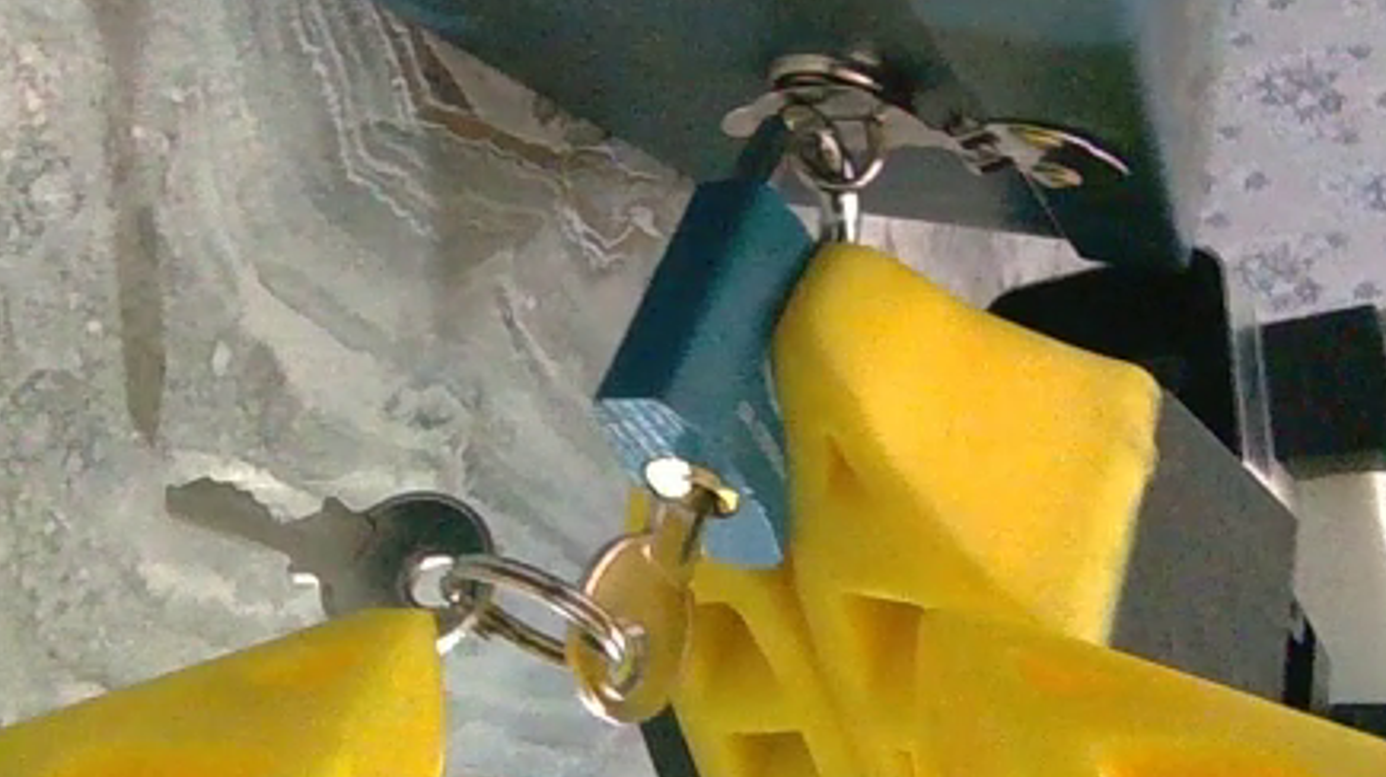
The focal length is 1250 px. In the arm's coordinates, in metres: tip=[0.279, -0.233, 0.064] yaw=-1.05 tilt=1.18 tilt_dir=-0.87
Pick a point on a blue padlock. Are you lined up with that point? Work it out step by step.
Blue padlock: pixel (699, 313)
Where the gripper would land, going straight down: (169, 535)
Offset right in the image ~ 0.009 m
Offset up in the image ~ 0.026 m
Image right, in the arm's axes = (cos(yaw), sin(yaw)) = (cos(-1.05), sin(-1.05)) = (0.498, -0.867)
Image up, in the arm's axes = (-sin(yaw), cos(yaw)) = (0.867, 0.498)
Move = offset right * image right + offset up * image up = 0.009 * (0.498, -0.867) + 0.026 * (0.867, 0.498) = (0.027, 0.005) m
New position = tip + move = (0.279, -0.233) + (0.027, 0.005) = (0.306, -0.228) m
Distance to move = sqrt(0.027**2 + 0.005**2) = 0.027 m
Lined up (within 0.02 m)? 0.027 >= 0.02, so no
